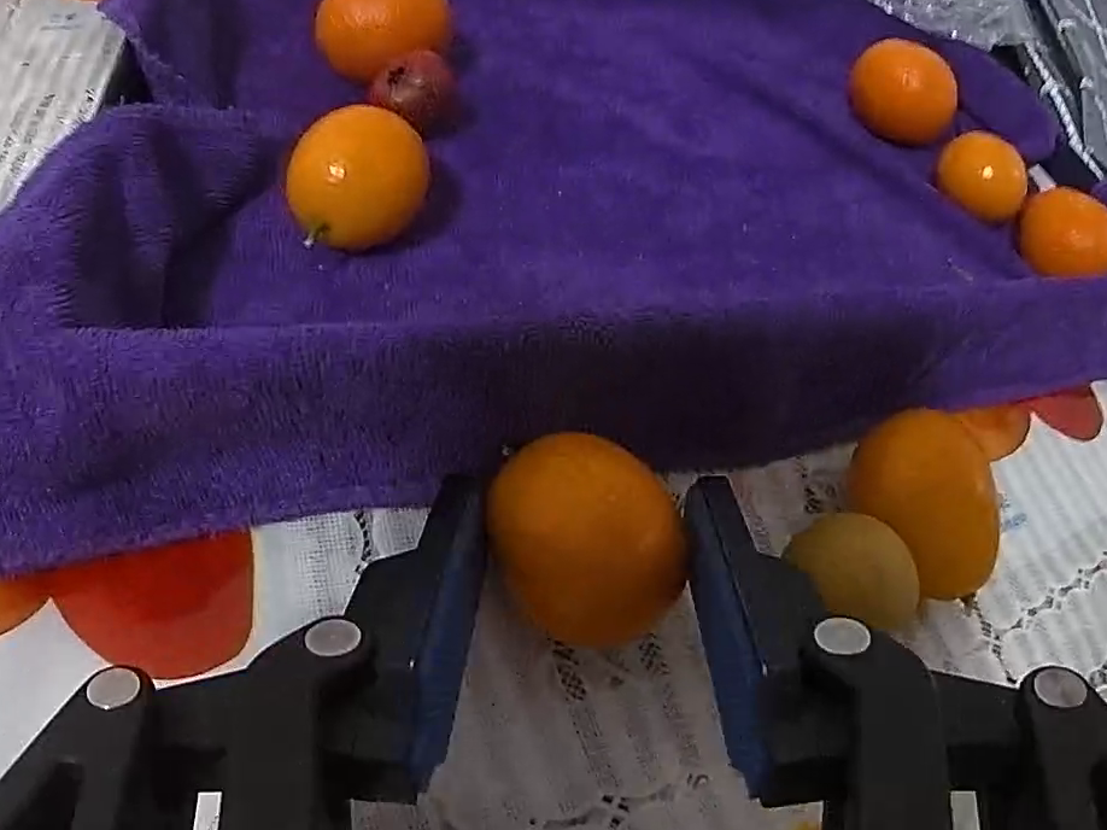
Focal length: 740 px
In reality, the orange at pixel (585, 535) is 30mm wide.
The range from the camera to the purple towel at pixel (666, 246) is 194mm.
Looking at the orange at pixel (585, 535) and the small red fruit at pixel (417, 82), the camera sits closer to the orange.
